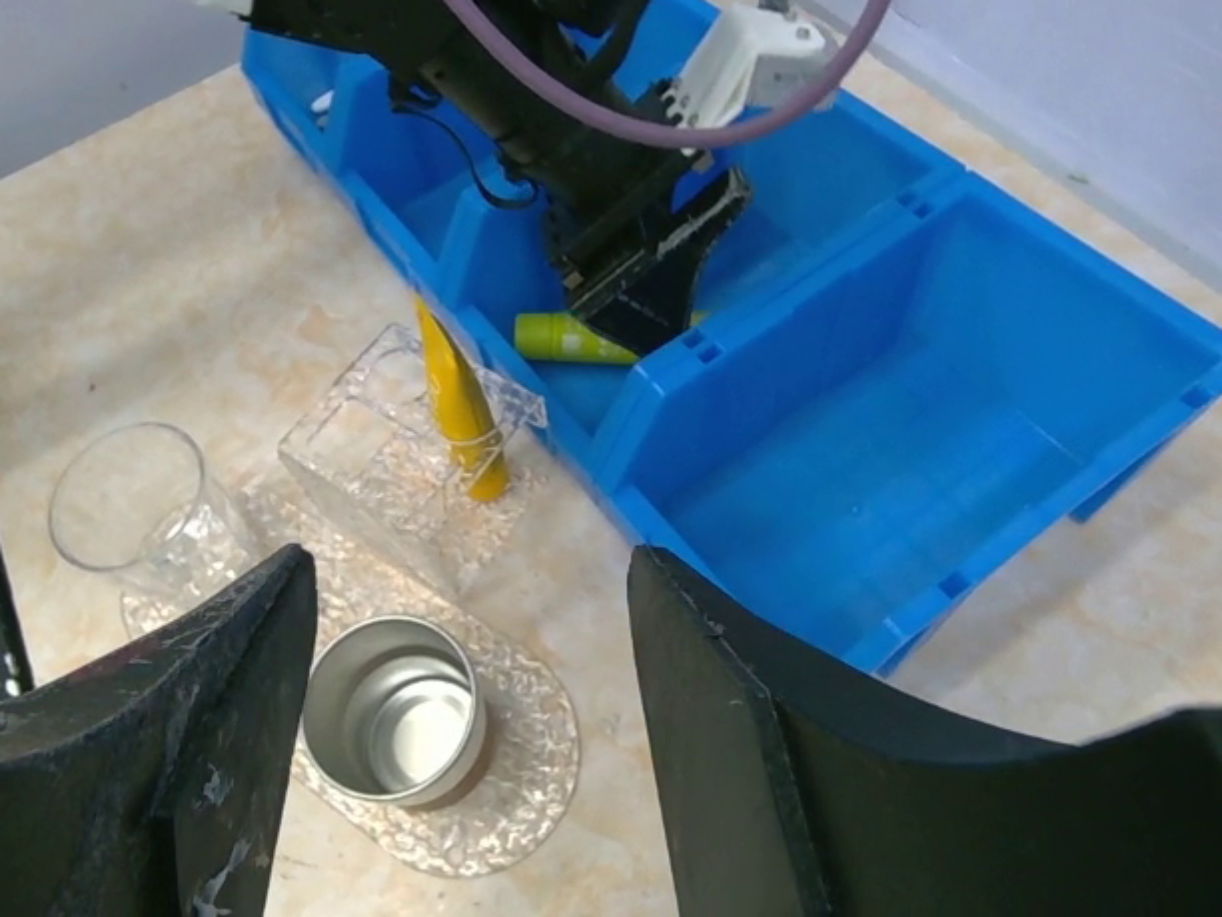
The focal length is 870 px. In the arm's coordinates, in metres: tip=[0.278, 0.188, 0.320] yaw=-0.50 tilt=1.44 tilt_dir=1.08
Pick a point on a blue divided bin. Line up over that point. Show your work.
Blue divided bin: pixel (931, 378)
Spot straight below the gripper: (569, 836)
Error right in the image ≈ 0.220 m
Error up in the image ≈ 0.233 m
Image right, in the arm's axes = (cos(yaw), sin(yaw)) = (cos(-0.50), sin(-0.50)) = (0.878, -0.479)
Image up, in the arm's axes = (-sin(yaw), cos(yaw)) = (0.479, 0.878)
Move = error right × image right + error up × image up = 0.220 × (0.878, -0.479) + 0.233 × (0.479, 0.878) = (0.305, 0.099) m
Target = tip + move = (0.278, 0.188) + (0.305, 0.099) = (0.583, 0.287) m
Distance to move = √(0.305² + 0.099²) = 0.321 m
Lined up already (within 0.02 m)? 0.321 ≥ 0.02, so no
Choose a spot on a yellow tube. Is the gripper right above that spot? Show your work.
Yellow tube: pixel (454, 388)
Spot straight below the gripper: (569, 836)
Error right in the image ≈ -0.040 m
Error up in the image ≈ 0.179 m
Image right, in the arm's axes = (cos(yaw), sin(yaw)) = (cos(-0.50), sin(-0.50)) = (0.878, -0.479)
Image up, in the arm's axes = (-sin(yaw), cos(yaw)) = (0.479, 0.878)
Move = error right × image right + error up × image up = -0.040 × (0.878, -0.479) + 0.179 × (0.479, 0.878) = (0.051, 0.176) m
Target = tip + move = (0.278, 0.188) + (0.051, 0.176) = (0.329, 0.364) m
Distance to move = √(0.051² + 0.176²) = 0.183 m
Lined up (within 0.02 m)? 0.183 ≥ 0.02, so no
